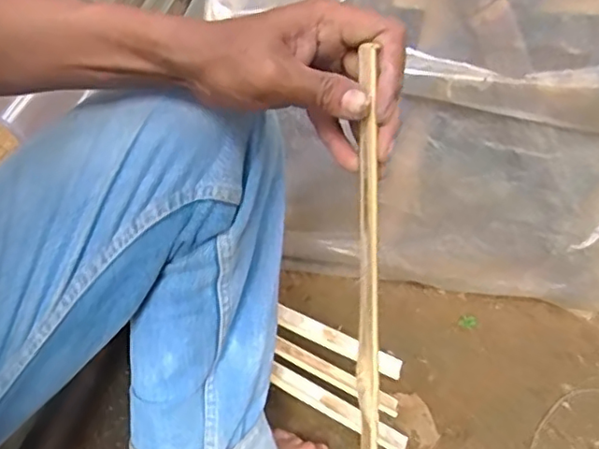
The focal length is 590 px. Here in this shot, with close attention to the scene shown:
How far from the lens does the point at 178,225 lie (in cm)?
42.2

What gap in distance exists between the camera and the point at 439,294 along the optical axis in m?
0.858

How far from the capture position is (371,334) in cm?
39.7

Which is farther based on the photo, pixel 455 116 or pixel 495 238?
pixel 495 238

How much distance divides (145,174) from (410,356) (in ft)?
1.611

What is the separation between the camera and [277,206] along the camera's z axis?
19.68 inches

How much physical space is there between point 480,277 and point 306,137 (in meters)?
0.309

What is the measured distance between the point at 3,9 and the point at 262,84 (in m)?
0.176

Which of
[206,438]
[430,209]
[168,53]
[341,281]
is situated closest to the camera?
[168,53]

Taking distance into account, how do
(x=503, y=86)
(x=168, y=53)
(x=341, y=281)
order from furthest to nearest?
1. (x=341, y=281)
2. (x=503, y=86)
3. (x=168, y=53)

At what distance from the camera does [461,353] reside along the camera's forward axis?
31.12 inches

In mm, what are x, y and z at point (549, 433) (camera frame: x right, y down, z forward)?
(284, 243, 707)

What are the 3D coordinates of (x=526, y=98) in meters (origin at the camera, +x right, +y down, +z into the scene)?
(0.220, -0.121, 0.651)

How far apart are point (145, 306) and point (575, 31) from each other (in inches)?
19.11

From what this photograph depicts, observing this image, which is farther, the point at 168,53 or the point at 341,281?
the point at 341,281

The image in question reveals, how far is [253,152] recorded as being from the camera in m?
0.432

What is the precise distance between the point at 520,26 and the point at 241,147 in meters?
0.339

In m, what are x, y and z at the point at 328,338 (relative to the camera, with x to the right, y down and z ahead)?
(0.034, 0.143, 0.738)

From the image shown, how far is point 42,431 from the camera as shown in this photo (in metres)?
0.603

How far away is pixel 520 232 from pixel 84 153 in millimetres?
537

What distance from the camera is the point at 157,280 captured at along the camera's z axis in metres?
0.458

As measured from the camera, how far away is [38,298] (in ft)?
1.245

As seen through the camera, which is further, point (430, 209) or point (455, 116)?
point (430, 209)
